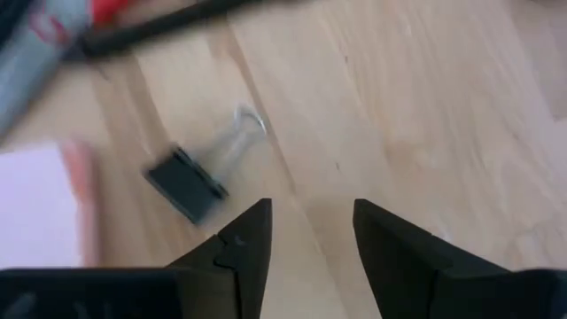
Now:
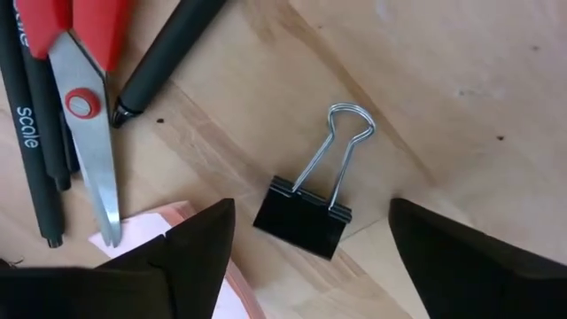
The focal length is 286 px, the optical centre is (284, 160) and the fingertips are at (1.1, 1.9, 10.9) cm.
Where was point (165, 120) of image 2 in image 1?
[109, 77]
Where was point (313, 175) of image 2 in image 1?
[208, 155]
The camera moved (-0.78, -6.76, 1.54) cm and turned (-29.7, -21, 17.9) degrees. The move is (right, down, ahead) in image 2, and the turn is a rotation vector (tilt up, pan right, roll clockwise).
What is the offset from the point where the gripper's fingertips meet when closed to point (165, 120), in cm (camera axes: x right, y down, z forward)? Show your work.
Same point in image 1: (109, 77)
Lens distortion: small
Without the rotation = (109, 77) rotated by (29.7, 21, -17.9) degrees = (164, -38)
Parallax in y = -38 − 120 = -158 px
Pixels from centre = -38 − 160 = -198 px
Depth = (focal length × move down − pixels from centre × move ahead) ÷ parallax = (286 × (-6.76) − (-198) × 1.54) ÷ (-158) = (-1933.36 − (-304.92)) ÷ (-158) = -1628.44 ÷ (-158) = 10.3 cm
Right of the camera = (x − centre x) × depth ÷ focal length = (165 − 284) × 10.3 ÷ 286 = -4.3 cm
Down from the camera = (y − centre y) × depth ÷ focal length = (120 − 160) × 10.3 ÷ 286 = -1.4 cm
Offset = (right, down, depth) − fingertips = (-4.3, -1.4, 10.3) − (1.1, 1.9, 10.9) = (-5.4, -3.3, -0.6) cm
Is that point where the fingertips would close? no
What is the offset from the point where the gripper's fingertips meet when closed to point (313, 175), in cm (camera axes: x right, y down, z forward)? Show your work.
Same point in image 1: (208, 155)
Lens distortion: small
Without the rotation = (208, 155) rotated by (29.7, 21, -17.9) degrees = (289, 5)
Parallax in y = 5 − 175 = -170 px
Pixels from centre = 5 − 160 = -155 px
Depth = (focal length × move down − pixels from centre × move ahead) ÷ parallax = (286 × (-6.76) − (-155) × 1.54) ÷ (-170) = (-1933.36 − (-238.7)) ÷ (-170) = -1694.66 ÷ (-170) = 10.0 cm
Right of the camera = (x − centre x) × depth ÷ focal length = (313 − 284) × 10.0 ÷ 286 = 1.0 cm
Down from the camera = (y − centre y) × depth ÷ focal length = (175 − 160) × 10.0 ÷ 286 = 0.5 cm
Offset = (right, down, depth) − fingertips = (1.0, 0.5, 10.0) − (1.1, 1.9, 10.9) = (-0.1, -1.4, -0.9) cm
Is that point where the fingertips would close? maybe
